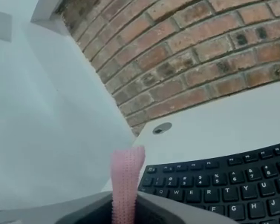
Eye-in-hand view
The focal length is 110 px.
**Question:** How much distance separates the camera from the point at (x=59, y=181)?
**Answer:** Around 24.6 centimeters

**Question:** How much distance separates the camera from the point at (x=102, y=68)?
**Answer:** Around 46.4 centimeters

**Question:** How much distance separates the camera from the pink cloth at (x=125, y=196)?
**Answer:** Around 6.6 centimeters

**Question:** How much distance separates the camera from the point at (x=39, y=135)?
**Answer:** Around 25.1 centimeters

